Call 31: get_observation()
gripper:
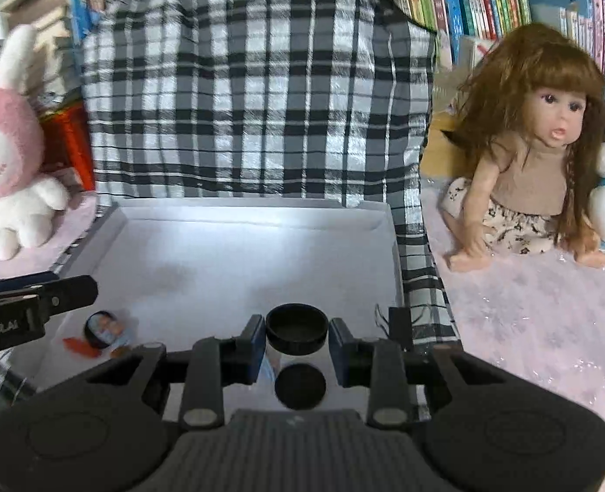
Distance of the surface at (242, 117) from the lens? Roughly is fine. approximately 0.31 m
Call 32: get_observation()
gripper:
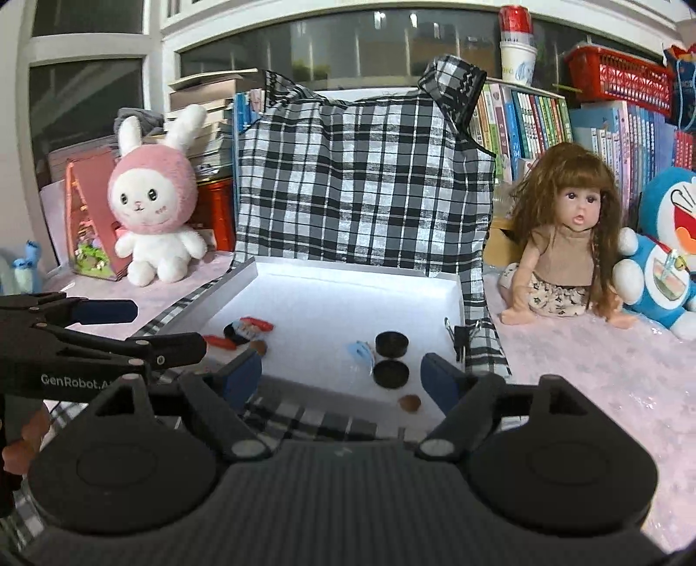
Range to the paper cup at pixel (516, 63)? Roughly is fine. approximately 0.44 m
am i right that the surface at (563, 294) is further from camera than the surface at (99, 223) nope
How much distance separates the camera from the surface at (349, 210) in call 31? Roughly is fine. approximately 0.31 m
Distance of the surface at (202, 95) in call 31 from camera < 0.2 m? nope
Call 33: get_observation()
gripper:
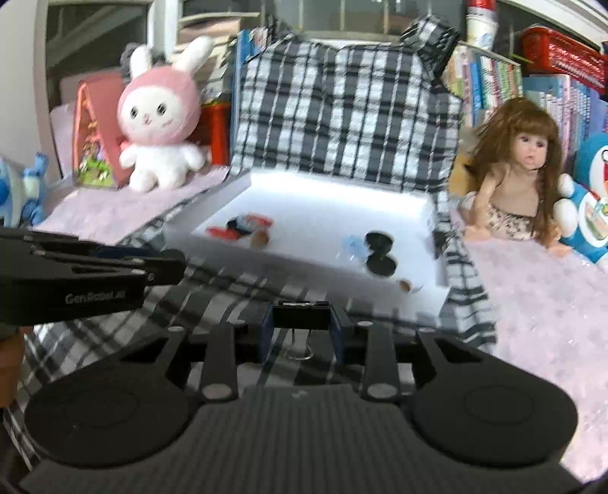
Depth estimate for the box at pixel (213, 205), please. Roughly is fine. approximately 0.39 m
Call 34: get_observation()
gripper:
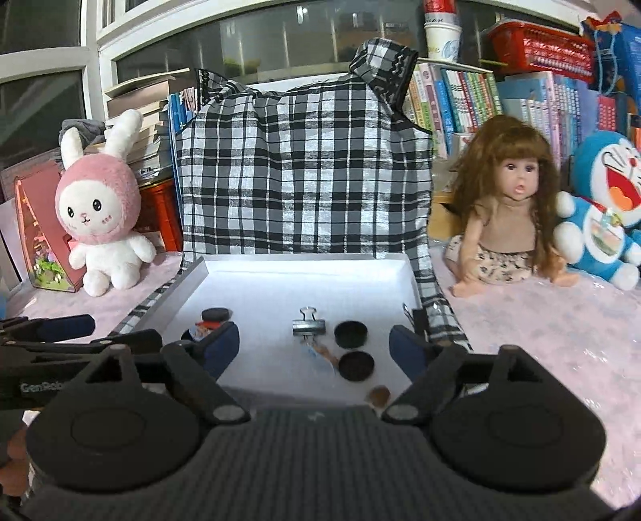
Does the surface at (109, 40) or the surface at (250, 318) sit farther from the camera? the surface at (109, 40)
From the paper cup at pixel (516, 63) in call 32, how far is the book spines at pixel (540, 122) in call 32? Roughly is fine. approximately 0.14 m
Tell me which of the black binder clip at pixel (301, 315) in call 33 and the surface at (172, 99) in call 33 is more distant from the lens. the surface at (172, 99) in call 33
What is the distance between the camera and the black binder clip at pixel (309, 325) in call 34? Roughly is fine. approximately 0.31 m
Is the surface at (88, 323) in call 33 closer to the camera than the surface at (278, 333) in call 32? yep
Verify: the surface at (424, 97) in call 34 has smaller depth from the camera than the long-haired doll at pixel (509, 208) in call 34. nope
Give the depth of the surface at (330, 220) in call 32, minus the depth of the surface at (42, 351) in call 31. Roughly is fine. 0.25 m
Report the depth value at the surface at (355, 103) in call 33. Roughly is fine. approximately 0.43 m
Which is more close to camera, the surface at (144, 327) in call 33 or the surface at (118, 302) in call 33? the surface at (118, 302) in call 33
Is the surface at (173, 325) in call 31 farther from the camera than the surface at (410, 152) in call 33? nope
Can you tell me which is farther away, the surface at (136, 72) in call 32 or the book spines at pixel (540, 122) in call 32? the surface at (136, 72) in call 32
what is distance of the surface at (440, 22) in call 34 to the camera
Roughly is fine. approximately 0.41 m
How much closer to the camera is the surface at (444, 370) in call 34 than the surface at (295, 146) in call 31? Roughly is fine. 0.25 m
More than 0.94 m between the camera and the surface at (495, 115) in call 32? nope
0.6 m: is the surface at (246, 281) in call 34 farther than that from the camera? nope
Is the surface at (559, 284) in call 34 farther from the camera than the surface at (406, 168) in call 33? nope
